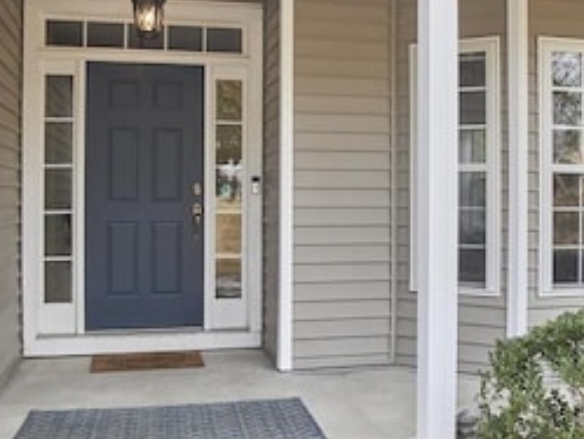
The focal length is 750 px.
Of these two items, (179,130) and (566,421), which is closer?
(566,421)

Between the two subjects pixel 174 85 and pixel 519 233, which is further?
pixel 174 85

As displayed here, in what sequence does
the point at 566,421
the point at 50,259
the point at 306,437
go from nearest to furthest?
the point at 566,421 → the point at 306,437 → the point at 50,259

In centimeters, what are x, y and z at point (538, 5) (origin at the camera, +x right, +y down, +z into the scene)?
(144, -124, 428)

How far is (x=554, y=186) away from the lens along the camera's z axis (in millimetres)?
4347

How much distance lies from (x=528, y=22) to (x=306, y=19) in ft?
4.27

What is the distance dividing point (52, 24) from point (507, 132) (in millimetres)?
2944

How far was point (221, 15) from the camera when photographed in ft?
16.5

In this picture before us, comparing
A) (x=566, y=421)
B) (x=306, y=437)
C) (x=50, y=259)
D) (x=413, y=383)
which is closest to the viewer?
(x=566, y=421)

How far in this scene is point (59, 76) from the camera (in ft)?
16.1

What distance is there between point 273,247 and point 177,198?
778 mm

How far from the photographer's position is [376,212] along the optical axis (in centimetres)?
461

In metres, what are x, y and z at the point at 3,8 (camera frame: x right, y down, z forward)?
(-1.54, -1.14, 4.13)

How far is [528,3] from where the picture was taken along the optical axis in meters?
4.26

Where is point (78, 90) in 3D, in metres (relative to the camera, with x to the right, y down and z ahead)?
(-1.36, -0.83, 4.90)

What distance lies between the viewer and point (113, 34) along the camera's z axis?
4.96 metres

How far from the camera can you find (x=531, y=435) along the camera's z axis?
2.58m

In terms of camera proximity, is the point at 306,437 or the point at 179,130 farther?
the point at 179,130

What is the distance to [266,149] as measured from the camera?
4.96 metres

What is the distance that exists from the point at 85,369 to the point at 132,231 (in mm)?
954

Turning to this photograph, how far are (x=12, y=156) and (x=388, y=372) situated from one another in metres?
2.56

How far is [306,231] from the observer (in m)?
4.53

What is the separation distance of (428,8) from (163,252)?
2669 mm
